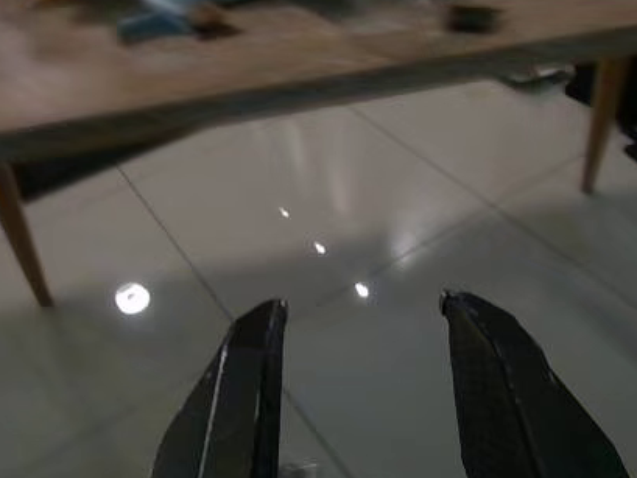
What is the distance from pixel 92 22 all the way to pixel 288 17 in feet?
0.384

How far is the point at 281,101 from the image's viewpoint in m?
0.320

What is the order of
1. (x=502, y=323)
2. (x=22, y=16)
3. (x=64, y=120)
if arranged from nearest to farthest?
(x=502, y=323), (x=64, y=120), (x=22, y=16)

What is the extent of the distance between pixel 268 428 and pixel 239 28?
1.019 feet

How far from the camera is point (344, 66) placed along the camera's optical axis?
32.2 cm

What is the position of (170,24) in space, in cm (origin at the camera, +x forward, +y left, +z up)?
(35.5, 8.4, 12.1)

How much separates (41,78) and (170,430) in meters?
0.299

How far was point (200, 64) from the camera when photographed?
33.0 centimetres

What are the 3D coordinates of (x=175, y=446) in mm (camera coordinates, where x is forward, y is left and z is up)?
(76, 17, -25)

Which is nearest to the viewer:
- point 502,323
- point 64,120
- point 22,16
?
point 502,323

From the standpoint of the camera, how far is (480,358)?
3.59 inches

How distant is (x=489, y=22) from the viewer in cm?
34.0

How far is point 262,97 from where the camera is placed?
0.316 metres

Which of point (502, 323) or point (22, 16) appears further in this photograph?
point (22, 16)

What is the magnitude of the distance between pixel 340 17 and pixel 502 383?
0.310 m

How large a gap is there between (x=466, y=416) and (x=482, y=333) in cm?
2.2

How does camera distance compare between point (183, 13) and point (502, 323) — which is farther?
point (183, 13)

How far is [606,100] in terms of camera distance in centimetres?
111.7

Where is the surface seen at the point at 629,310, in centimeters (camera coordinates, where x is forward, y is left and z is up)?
(105.5, -51.8, -11.9)

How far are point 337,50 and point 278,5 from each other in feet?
0.210

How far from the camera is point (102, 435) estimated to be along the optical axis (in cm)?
98.1

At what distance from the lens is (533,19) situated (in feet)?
1.113
